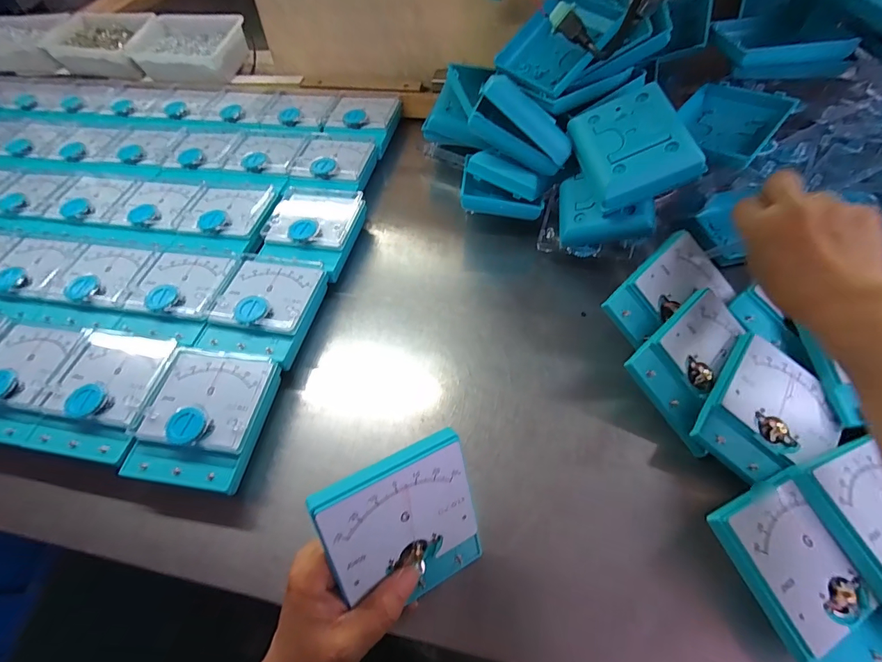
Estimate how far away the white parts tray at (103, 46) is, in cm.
71.8
